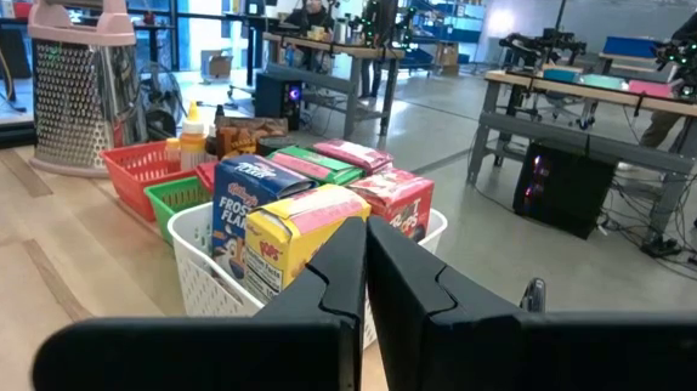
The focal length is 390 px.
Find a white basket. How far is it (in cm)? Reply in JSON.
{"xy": [217, 298], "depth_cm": 25.4}
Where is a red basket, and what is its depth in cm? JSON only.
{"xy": [136, 164], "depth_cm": 49.3}
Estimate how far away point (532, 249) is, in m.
1.735
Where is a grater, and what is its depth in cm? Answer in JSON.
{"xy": [90, 119], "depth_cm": 53.1}
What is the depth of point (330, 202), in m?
0.246
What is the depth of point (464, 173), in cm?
255.2
